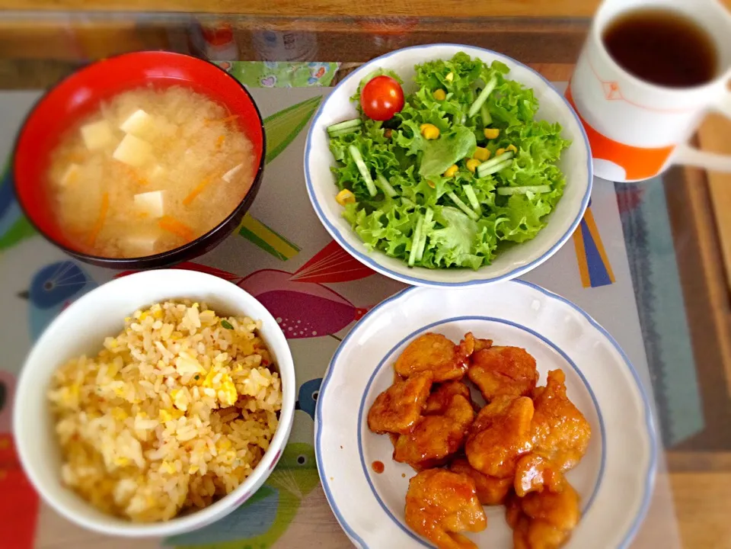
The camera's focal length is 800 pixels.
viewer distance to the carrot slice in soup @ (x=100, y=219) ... 421 mm
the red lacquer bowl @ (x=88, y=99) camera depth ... 430 mm
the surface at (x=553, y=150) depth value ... 465 mm
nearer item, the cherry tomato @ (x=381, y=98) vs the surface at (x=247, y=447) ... the surface at (x=247, y=447)
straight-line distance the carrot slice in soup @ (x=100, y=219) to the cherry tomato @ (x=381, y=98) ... 175 mm
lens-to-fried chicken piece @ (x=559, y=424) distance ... 415 mm
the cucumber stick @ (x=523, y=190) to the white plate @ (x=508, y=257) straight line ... 43 mm
